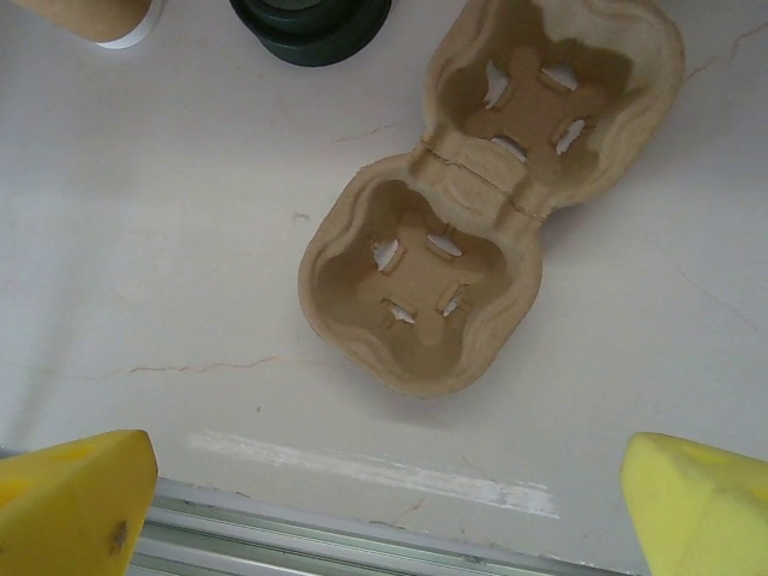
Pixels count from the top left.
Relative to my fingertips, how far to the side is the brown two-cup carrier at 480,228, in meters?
0.04 meters to the right

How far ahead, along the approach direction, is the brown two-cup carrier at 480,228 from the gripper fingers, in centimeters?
15 centimeters

